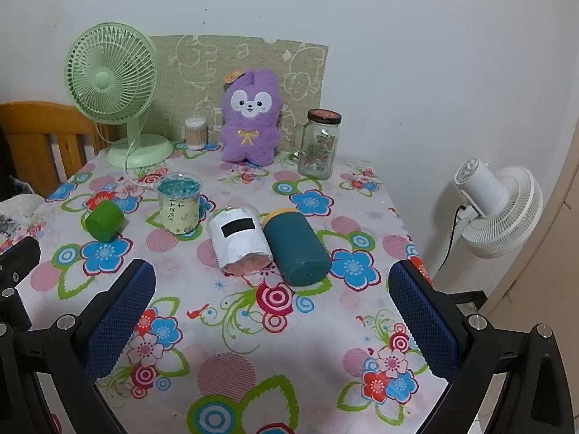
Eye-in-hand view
(1) Would you say the purple plush is wider than 20 centimetres?
(A) No
(B) Yes
Solution: (A)
(2) How far does the camera sit from the green fan at pixel x=112, y=66?
(A) 9.8 centimetres
(B) 20.6 centimetres
(C) 43.2 centimetres
Solution: (C)
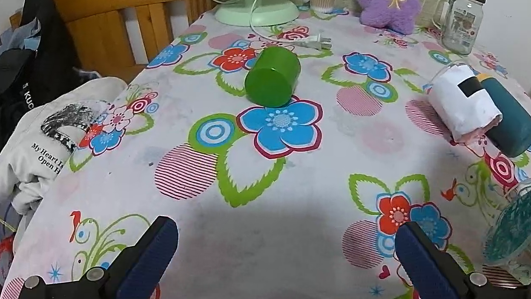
(3) Would you say the green cup at pixel x=271, y=80 is wider than 6.8 centimetres?
(A) Yes
(B) No
Solution: (B)
(4) How far does the camera sit from the green cup at pixel x=271, y=80?
(A) 12.0 centimetres
(B) 25.2 centimetres
Solution: (B)
